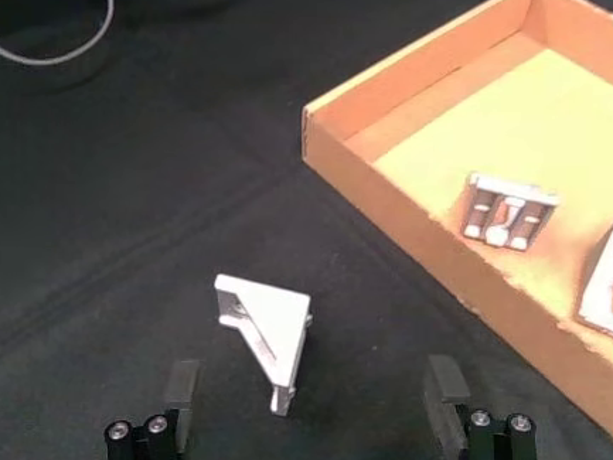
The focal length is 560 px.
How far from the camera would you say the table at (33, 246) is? approximately 27.5 cm
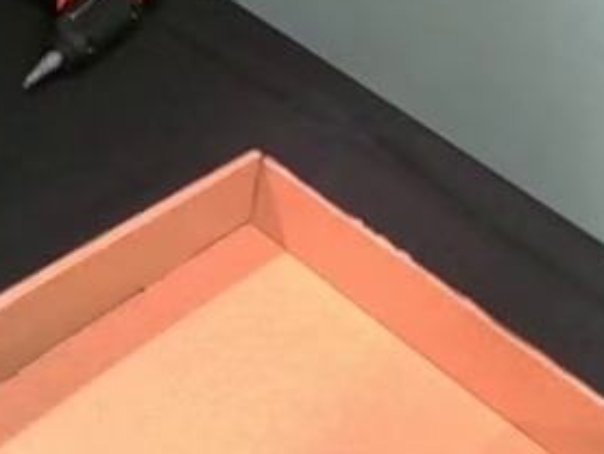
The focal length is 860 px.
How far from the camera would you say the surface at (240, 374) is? approximately 33.9 cm
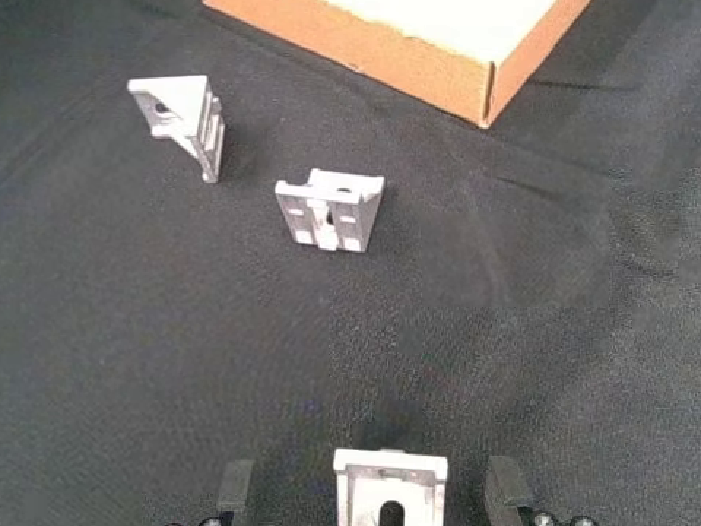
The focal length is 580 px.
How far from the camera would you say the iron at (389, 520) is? approximately 18.2 cm
